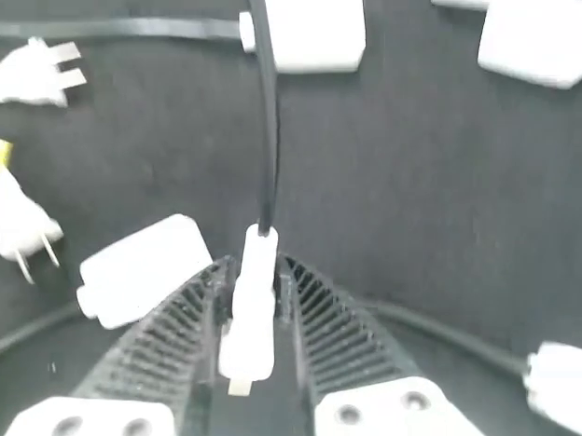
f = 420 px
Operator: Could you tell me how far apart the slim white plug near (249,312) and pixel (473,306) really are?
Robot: Roughly 0.122 m.
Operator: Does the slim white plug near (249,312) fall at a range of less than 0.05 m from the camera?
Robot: No.
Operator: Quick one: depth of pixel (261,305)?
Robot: Roughly 0.118 m.
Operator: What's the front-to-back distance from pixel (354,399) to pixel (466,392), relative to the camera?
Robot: Roughly 0.111 m.
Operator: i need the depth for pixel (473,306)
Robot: Roughly 0.194 m.
